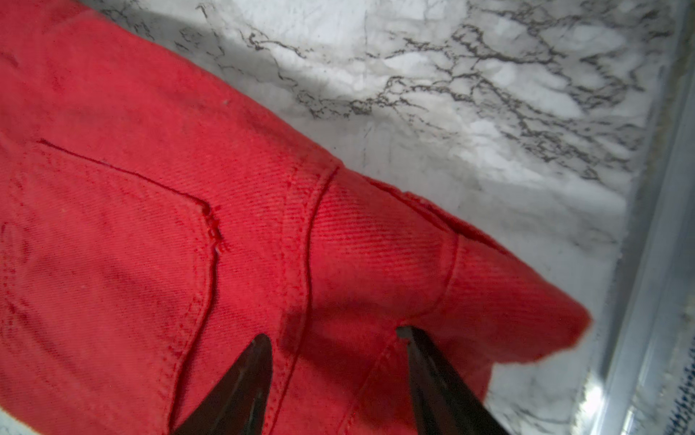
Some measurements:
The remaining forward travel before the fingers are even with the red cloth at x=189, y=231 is 2.4 centimetres.
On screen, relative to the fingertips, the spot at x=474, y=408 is lower.
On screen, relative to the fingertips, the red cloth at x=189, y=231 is higher.
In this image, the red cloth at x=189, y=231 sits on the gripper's left.
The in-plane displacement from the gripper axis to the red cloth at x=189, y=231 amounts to 6.3 centimetres to the left and 3.5 centimetres up.
